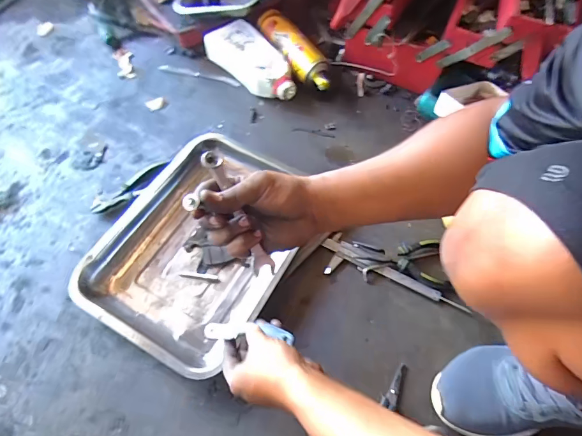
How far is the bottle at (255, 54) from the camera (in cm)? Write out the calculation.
Endpoints: (213, 30), (294, 96)
True size ≈ 21.8 cm
Apparent size = sqrt((294 - 213)^2 + (96 - 30)^2) = 104 px
Focal length ≈ 370 px
Depth = focal length * true size / apparent size = 370 * 21.8 / 104 = 77.6 cm
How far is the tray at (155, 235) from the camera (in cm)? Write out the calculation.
Endpoints: (258, 154), (132, 344)
True size ≈ 36.1 cm
Apparent size = sqrt((258 - 132)^2 + (344 - 154)^2) = 228 px
Depth = focal length * true size / apparent size = 370 * 36.1 / 228 = 58.6 cm
